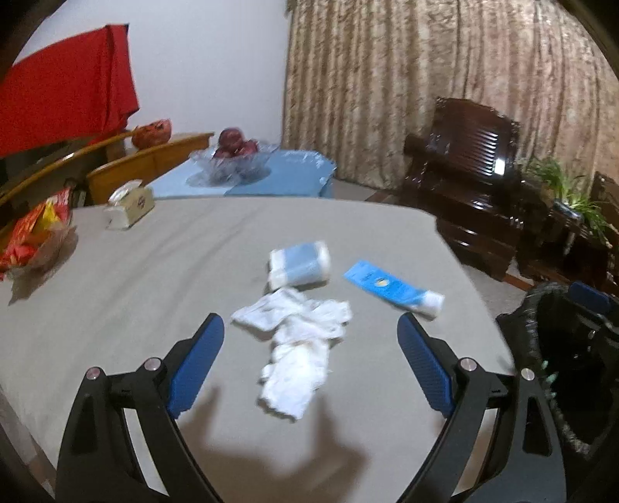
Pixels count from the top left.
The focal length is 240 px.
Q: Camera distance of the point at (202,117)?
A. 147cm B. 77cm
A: A. 147cm
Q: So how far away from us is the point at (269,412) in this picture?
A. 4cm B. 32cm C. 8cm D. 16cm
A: D. 16cm
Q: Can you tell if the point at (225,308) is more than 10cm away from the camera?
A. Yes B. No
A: A. Yes
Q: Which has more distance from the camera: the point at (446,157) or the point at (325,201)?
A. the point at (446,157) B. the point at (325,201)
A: A. the point at (446,157)
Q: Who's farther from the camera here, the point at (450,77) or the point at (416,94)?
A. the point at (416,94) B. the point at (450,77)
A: A. the point at (416,94)
